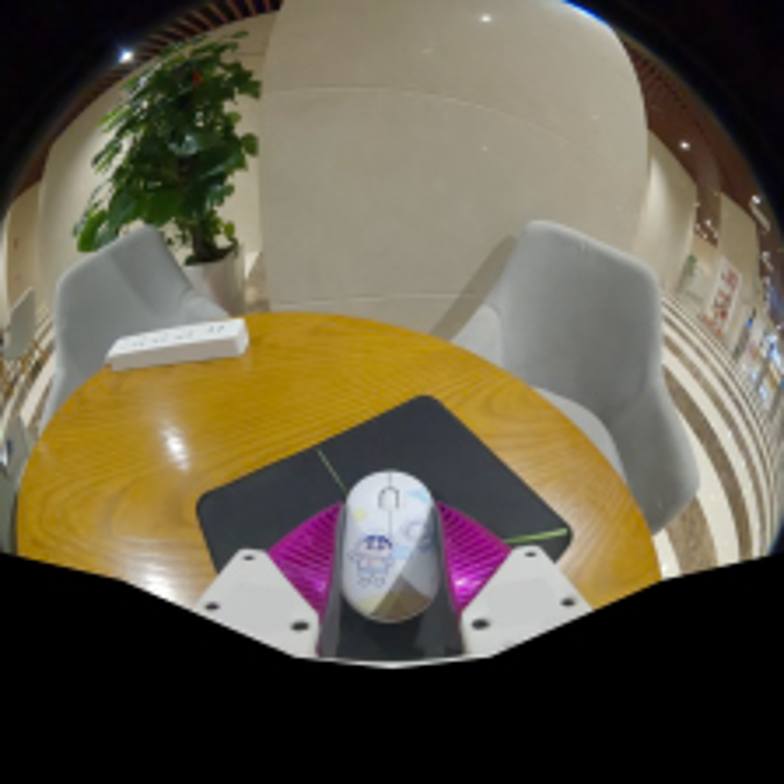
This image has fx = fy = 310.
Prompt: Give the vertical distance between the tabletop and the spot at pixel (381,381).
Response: 0.000 metres.

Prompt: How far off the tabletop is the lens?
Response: 0.216 metres.

